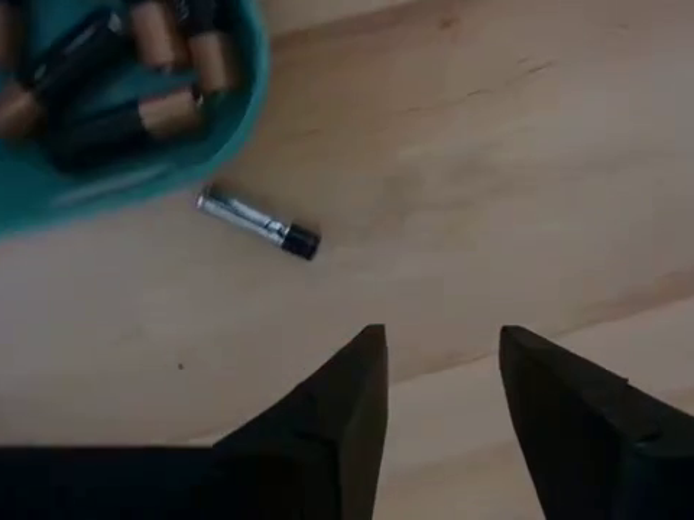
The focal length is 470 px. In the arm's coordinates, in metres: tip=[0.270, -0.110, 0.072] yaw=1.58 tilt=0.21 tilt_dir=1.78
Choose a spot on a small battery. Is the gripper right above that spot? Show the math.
Small battery: at (90, 49)
Going straight down, the gripper lands at: (388, 256)
Error right in the picture: about -0.088 m
Error up in the picture: about 0.071 m
Picture right, in the arm's axes = (cos(yaw), sin(yaw)) = (cos(1.58), sin(1.58)) = (-0.009, 1.000)
Picture up, in the arm's axes = (-sin(yaw), cos(yaw)) = (-1.000, -0.009)
Move = error right * picture right + error up * picture up = -0.088 * (-0.009, 1.000) + 0.071 * (-1.000, -0.009) = (-0.070, -0.089) m
New position = tip + move = (0.270, -0.110) + (-0.070, -0.089) = (0.200, -0.199) m
Distance to move = sqrt((-0.070)^2 + (-0.089)^2) = 0.113 m
Lined up (within 0.02 m)? 0.113 >= 0.02, so no
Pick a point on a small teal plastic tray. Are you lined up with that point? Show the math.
Small teal plastic tray: at (3, 194)
Going straight down, the gripper lands at: (388, 256)
Error right in the picture: about -0.110 m
Error up in the picture: about 0.032 m
Picture right, in the arm's axes = (cos(yaw), sin(yaw)) = (cos(1.58), sin(1.58)) = (-0.009, 1.000)
Picture up, in the arm's axes = (-sin(yaw), cos(yaw)) = (-1.000, -0.009)
Move = error right * picture right + error up * picture up = -0.110 * (-0.009, 1.000) + 0.032 * (-1.000, -0.009) = (-0.031, -0.110) m
New position = tip + move = (0.270, -0.110) + (-0.031, -0.110) = (0.239, -0.220) m
Distance to move = sqrt((-0.031)^2 + (-0.110)^2) = 0.114 m
Lined up (within 0.02 m)? 0.114 >= 0.02, so no
